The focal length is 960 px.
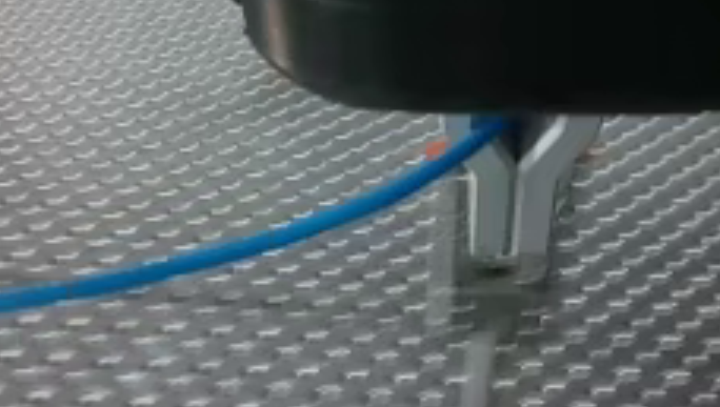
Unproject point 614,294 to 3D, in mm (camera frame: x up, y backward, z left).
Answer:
(-41, -421, -113)

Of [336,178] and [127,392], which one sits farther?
[336,178]

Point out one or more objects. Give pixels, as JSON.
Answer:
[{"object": "blue cable", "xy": [156, 269]}]

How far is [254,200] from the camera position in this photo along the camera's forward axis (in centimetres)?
47.5

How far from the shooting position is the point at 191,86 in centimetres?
55.8

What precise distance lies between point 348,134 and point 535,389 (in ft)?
0.64

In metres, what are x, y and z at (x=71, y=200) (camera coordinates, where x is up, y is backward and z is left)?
(0.002, -0.476, 0.138)

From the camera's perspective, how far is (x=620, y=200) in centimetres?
47.4

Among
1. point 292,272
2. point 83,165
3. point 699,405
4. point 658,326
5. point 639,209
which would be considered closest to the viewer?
point 699,405

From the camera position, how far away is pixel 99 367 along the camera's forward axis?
0.39 meters

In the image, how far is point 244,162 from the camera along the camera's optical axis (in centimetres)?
50.0

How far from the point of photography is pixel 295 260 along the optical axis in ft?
1.45

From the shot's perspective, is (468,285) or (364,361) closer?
(364,361)

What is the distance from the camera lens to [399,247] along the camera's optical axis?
446 mm

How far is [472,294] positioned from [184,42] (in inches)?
10.84

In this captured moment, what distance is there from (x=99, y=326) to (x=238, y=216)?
0.286 feet

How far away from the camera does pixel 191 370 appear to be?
391 mm

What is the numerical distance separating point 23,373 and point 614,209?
0.28 metres
